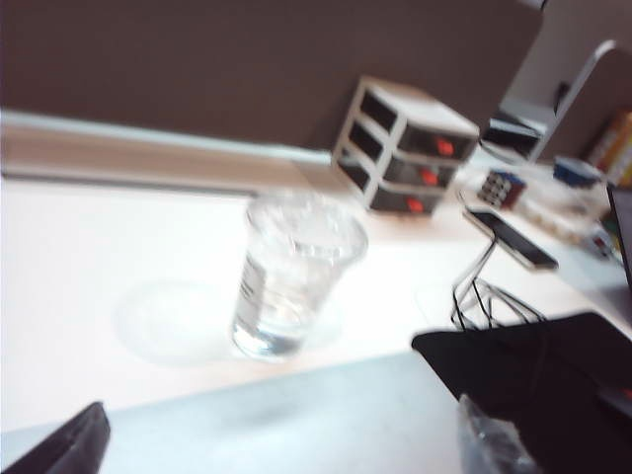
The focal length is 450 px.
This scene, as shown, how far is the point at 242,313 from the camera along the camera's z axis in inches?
13.74

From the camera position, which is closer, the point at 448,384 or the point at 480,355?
the point at 448,384

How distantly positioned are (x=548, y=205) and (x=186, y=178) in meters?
0.689

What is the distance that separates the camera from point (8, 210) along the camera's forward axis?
41.7 centimetres

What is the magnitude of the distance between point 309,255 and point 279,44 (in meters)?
0.430

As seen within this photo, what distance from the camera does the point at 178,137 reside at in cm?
66.4

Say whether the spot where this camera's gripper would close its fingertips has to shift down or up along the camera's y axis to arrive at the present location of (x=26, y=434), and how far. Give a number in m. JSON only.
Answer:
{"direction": "down", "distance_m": 0.067}

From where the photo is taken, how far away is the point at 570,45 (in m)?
1.234

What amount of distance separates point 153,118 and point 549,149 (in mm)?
861

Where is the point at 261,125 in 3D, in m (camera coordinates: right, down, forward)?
(-0.098, -0.173, 0.692)

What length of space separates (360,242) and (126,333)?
192mm

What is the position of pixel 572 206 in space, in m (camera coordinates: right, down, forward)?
(0.496, -0.063, 0.903)

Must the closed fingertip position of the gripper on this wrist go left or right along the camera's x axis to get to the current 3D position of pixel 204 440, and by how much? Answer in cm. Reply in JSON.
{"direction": "left", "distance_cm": 6.2}

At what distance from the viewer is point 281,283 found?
316 millimetres

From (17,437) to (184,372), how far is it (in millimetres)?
113

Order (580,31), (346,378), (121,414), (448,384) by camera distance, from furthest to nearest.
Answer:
1. (580,31)
2. (448,384)
3. (346,378)
4. (121,414)

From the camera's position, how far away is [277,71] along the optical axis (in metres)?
0.645

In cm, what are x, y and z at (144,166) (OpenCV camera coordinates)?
(-22.7, -9.1, 56.8)

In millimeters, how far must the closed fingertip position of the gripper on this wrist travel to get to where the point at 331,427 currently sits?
232

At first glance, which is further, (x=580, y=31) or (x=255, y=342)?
(x=580, y=31)

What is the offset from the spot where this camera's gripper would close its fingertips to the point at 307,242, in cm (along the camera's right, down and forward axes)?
(-0.2, -3.5, 21.5)

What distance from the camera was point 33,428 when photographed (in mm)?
244

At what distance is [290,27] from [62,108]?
1.023ft

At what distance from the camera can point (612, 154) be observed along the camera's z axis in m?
1.020

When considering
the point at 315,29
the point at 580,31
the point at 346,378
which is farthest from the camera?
the point at 580,31

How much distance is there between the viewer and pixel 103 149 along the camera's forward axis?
57.0 cm

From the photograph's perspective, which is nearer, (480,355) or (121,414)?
(121,414)
